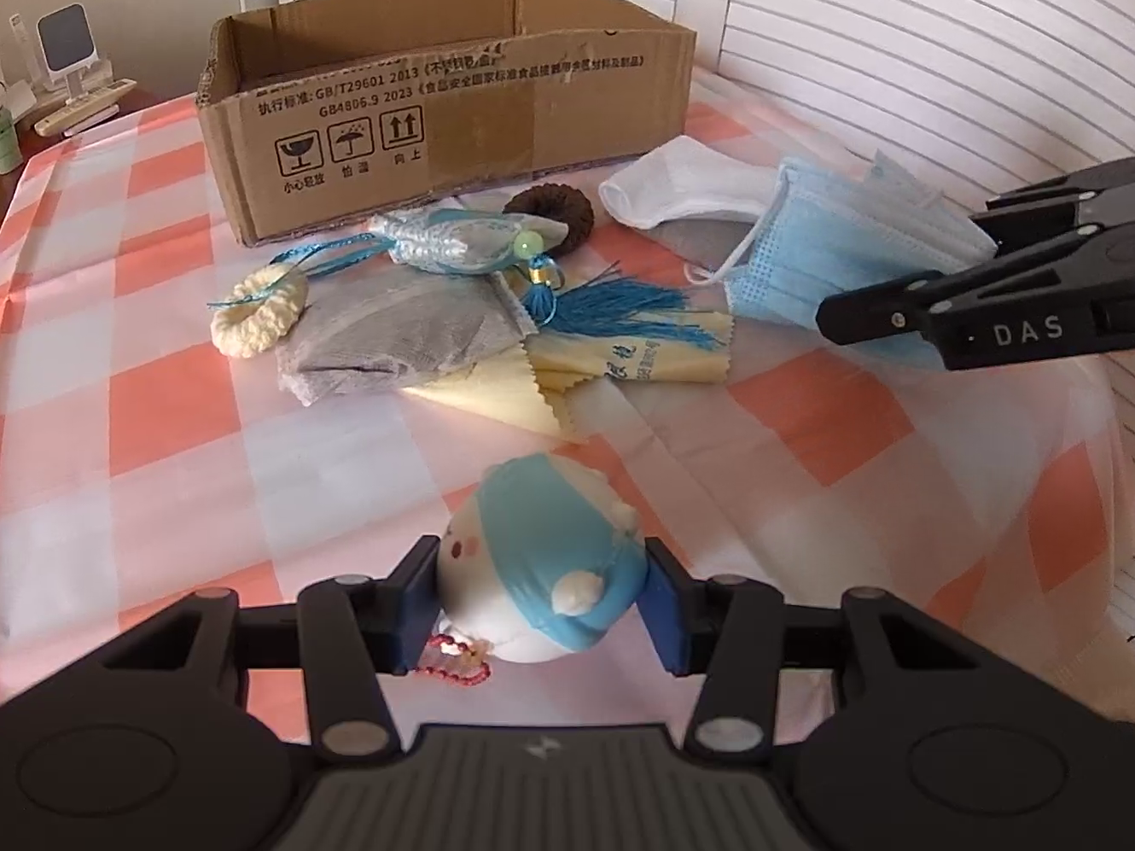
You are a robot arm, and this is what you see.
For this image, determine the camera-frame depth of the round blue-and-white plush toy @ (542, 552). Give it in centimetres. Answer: 12.2 centimetres.
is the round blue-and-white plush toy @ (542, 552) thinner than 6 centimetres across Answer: Yes.
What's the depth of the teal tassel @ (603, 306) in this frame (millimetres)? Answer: 243 millimetres.
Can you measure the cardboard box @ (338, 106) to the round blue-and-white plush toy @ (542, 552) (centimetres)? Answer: 22.1 centimetres.
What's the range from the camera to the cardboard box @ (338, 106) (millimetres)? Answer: 247 millimetres.
